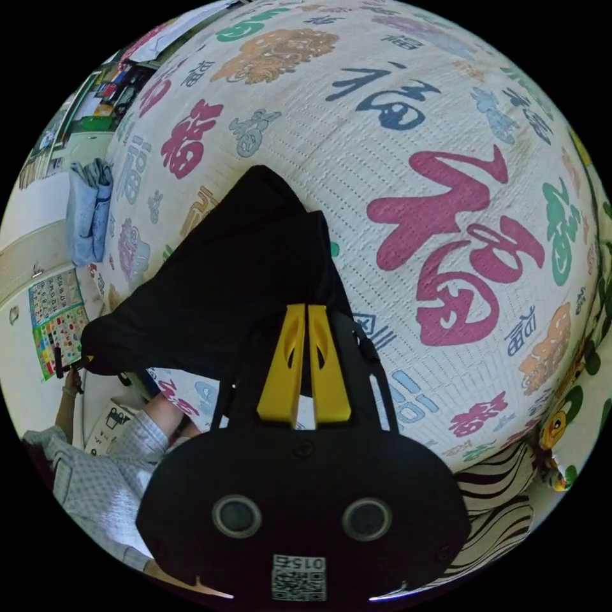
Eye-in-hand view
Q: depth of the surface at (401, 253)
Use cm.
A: 12.5 cm
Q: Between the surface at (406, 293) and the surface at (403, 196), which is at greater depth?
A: the surface at (406, 293)
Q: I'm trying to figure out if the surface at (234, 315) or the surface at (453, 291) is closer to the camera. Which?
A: the surface at (453, 291)
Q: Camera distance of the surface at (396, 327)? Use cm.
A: 14.7 cm
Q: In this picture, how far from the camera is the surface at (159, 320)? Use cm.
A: 21.9 cm
